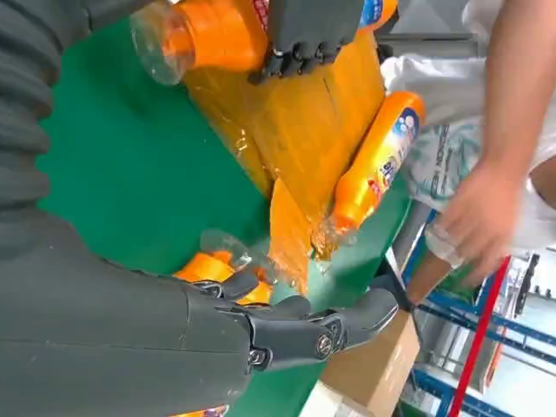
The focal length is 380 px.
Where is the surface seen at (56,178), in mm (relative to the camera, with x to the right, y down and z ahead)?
(-172, -23, 305)

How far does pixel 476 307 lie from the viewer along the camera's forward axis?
2205mm

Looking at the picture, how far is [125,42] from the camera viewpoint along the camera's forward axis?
32.0cm

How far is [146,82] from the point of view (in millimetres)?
342

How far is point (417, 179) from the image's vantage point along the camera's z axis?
2.666ft

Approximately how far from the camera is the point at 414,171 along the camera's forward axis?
2.659 feet

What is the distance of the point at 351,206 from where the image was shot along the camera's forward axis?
0.576 m

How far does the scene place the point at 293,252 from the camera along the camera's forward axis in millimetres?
498

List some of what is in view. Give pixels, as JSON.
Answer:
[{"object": "sheet", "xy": [309, 130]}]

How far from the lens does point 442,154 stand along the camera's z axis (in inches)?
29.03
